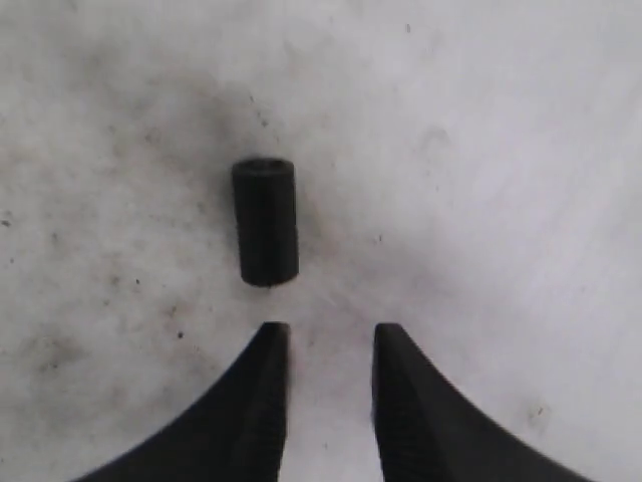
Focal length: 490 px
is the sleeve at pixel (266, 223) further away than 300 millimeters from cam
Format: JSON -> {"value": false}
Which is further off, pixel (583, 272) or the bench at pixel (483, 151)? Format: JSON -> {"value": "pixel (583, 272)"}
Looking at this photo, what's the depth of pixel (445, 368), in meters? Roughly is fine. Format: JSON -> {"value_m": 0.21}
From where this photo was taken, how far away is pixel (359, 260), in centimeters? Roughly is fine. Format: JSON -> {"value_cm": 18}
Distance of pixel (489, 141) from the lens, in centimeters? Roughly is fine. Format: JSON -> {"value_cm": 19}
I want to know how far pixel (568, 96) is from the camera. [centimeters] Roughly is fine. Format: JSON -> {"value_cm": 20}
